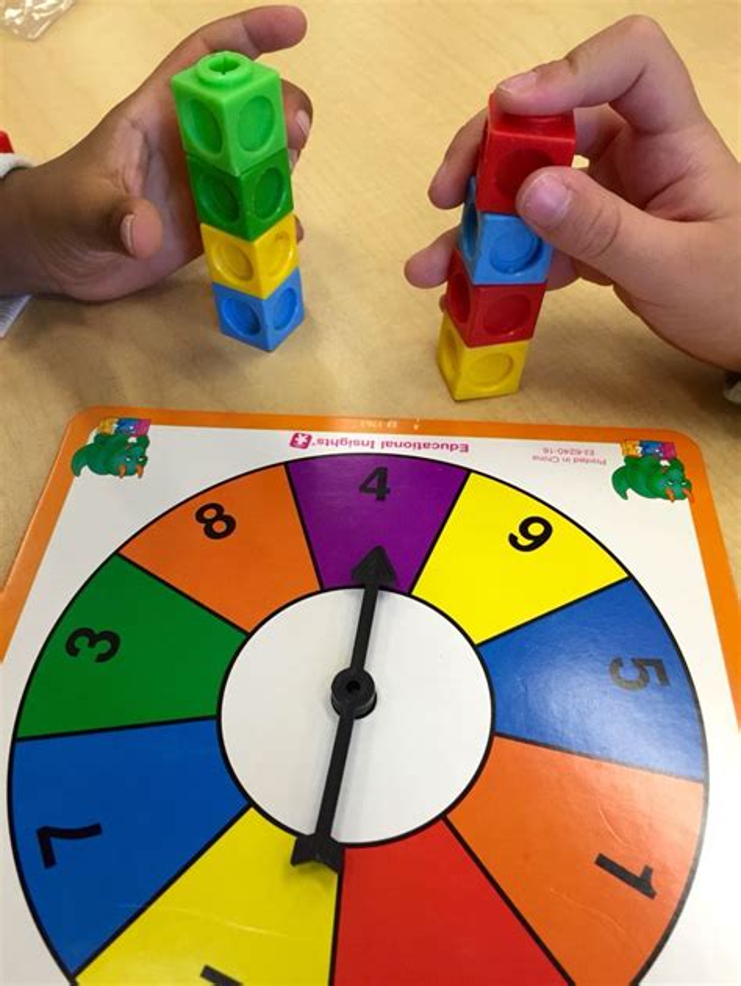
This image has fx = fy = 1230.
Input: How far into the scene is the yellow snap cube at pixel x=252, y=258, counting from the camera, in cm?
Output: 29.1 cm.
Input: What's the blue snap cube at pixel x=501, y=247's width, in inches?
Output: 0.7 in.
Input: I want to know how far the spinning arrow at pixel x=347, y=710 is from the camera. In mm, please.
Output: 244 mm.
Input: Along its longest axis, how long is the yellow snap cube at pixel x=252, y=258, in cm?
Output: 2.2 cm.
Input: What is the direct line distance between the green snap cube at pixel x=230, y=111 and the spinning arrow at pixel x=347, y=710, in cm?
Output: 12.8 cm.
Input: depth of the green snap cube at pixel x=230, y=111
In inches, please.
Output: 10.2 in.
